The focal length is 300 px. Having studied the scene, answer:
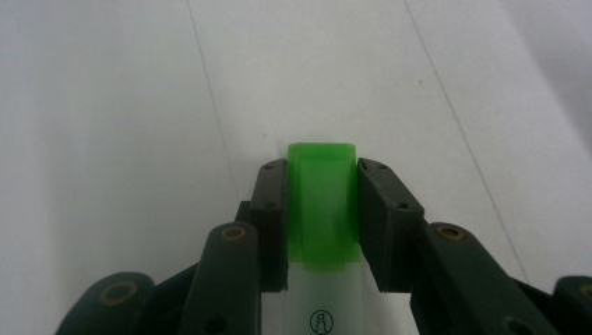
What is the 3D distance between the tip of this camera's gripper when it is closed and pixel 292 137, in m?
0.022

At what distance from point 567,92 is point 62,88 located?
0.206 meters

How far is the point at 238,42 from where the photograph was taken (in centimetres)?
12.6

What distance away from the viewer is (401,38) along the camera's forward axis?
13.0 cm

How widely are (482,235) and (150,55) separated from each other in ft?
0.486

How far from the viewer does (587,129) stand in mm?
124

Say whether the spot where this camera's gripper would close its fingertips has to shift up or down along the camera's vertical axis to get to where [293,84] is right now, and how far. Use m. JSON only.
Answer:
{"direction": "up", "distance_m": 0.040}

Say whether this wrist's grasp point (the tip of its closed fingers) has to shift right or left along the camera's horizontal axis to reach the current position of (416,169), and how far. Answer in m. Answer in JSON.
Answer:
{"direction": "right", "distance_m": 0.038}

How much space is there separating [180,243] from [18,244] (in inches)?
2.19

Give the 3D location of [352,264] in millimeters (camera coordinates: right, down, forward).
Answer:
(16, 27, 84)

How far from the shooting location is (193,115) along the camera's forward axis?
11.9 cm

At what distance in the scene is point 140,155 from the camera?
4.49 inches

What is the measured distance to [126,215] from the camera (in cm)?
10.9

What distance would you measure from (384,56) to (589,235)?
104 millimetres

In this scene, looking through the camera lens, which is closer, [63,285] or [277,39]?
[63,285]

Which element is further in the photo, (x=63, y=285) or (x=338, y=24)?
(x=338, y=24)

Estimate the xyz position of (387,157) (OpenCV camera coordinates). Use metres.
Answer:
(0.036, -0.004, 0.118)

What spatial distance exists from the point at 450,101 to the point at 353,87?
4.0cm

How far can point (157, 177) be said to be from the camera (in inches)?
4.44

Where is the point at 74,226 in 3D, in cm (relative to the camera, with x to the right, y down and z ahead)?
(-7.9, 2.1, 10.7)

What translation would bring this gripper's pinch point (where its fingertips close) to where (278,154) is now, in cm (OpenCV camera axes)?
(-1.5, -1.2, 0.5)

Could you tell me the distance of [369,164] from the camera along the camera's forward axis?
0.090 metres

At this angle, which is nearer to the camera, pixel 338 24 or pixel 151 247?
pixel 151 247

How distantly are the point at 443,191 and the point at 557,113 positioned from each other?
0.201ft

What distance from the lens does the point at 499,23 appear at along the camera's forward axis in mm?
133
